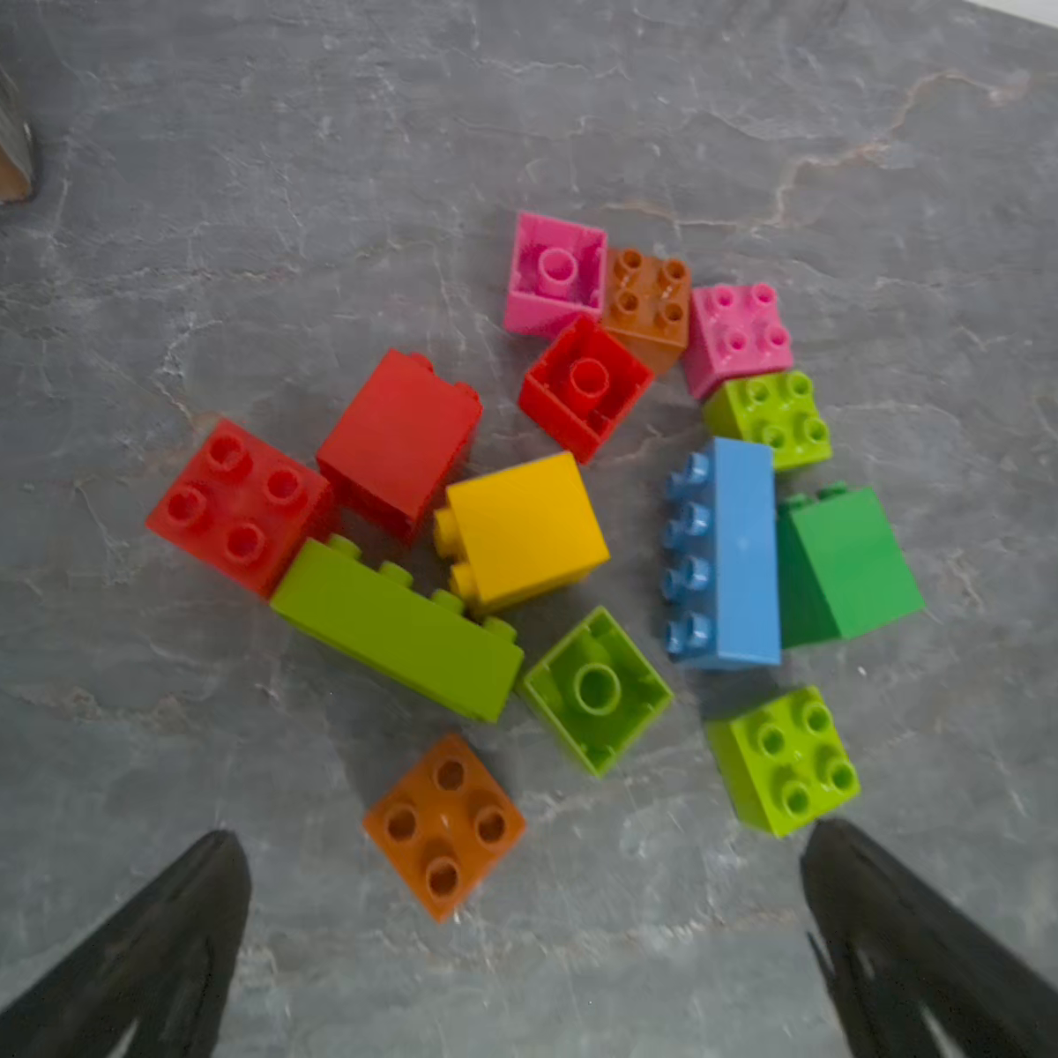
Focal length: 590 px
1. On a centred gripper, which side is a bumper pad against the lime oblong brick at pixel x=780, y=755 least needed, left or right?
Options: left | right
left
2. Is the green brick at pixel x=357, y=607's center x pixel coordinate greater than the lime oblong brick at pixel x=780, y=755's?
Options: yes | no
no
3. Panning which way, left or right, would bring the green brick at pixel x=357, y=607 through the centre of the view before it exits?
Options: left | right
left
